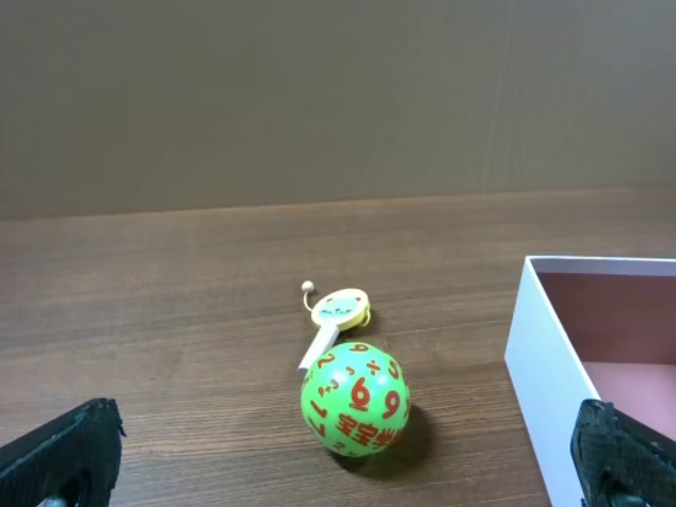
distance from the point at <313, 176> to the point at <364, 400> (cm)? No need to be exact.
40 centimetres

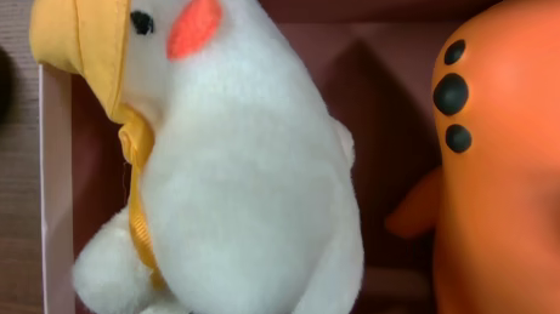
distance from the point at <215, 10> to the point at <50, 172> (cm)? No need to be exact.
7 centimetres

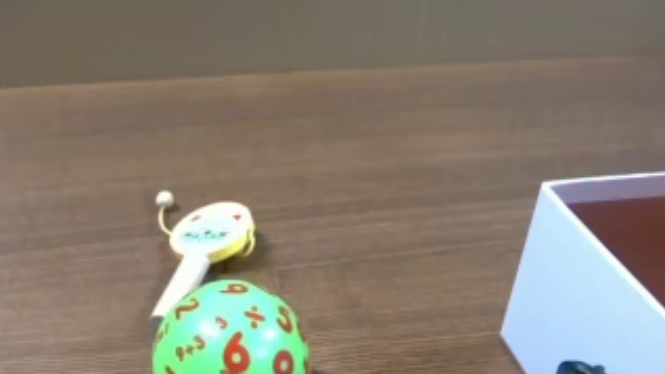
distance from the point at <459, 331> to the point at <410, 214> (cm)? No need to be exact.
11 centimetres

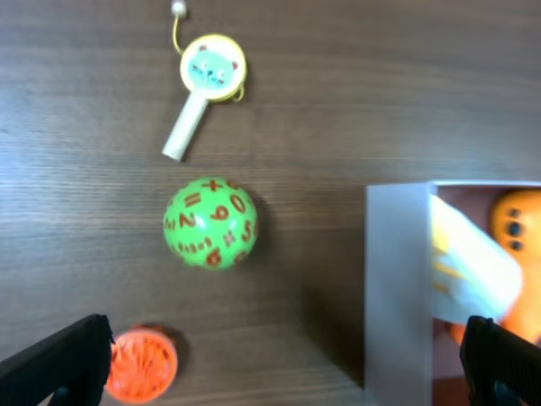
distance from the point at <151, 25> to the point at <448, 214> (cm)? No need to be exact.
28 centimetres

